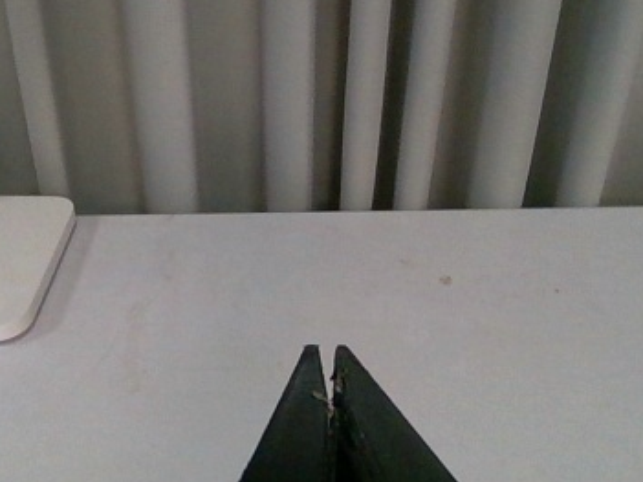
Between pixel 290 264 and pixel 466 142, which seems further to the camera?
pixel 466 142

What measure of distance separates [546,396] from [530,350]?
39 millimetres

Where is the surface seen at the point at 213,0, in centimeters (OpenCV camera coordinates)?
(-8.1, -18.0, 53.4)

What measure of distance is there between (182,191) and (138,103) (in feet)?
0.27

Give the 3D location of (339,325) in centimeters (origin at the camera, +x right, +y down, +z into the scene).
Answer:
(1.1, 5.3, 47.4)

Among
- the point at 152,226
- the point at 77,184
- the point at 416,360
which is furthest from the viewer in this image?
the point at 77,184

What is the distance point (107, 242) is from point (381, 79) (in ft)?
0.79

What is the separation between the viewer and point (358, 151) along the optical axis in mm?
579

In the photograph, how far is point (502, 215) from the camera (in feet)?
1.97

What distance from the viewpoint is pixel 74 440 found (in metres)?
0.38

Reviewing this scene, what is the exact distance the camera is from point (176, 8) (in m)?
0.51

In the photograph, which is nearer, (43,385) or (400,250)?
(43,385)

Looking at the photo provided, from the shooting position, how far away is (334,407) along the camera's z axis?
87 millimetres

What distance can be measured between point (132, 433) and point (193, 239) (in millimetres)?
196

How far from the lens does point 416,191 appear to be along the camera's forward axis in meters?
0.60

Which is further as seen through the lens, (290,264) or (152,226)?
(152,226)

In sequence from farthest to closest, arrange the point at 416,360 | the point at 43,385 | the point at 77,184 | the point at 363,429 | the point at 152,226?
the point at 77,184, the point at 152,226, the point at 416,360, the point at 43,385, the point at 363,429

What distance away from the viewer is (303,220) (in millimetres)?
582

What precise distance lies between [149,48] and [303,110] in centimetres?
12.7

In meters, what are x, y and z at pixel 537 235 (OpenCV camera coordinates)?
(0.163, -0.005, 0.575)

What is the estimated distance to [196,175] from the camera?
59.7 cm

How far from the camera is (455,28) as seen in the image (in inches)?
21.31

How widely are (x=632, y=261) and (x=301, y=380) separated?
51.1 cm
